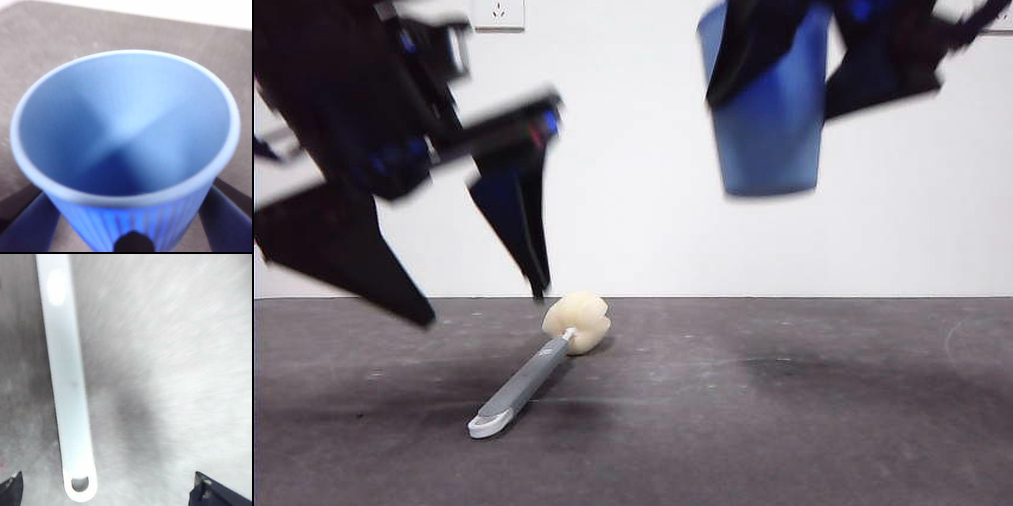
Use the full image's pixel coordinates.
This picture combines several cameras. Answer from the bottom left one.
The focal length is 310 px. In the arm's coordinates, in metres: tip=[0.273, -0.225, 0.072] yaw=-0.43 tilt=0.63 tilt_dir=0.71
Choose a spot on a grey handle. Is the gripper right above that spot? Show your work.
Grey handle: pixel (69, 378)
Where the gripper would land: (78, 484)
Gap right in the image ≈ -0.009 m
Gap up in the image ≈ 0.061 m
Image right, in the arm's axes = (cos(yaw), sin(yaw)) = (cos(-0.43), sin(-0.43)) = (0.909, -0.417)
Image up, in the arm's axes = (-sin(yaw), cos(yaw)) = (0.417, 0.909)
Move = gap right × image right + gap up × image up = -0.009 × (0.909, -0.417) + 0.061 × (0.417, 0.909) = (0.017, 0.059) m
Target = tip + move = (0.273, -0.225) + (0.017, 0.059) = (0.290, -0.166) m
Distance to move = √(0.017² + 0.059²) = 0.061 m
Lined up (within 0.02 m)? 0.061 ≥ 0.02, so no
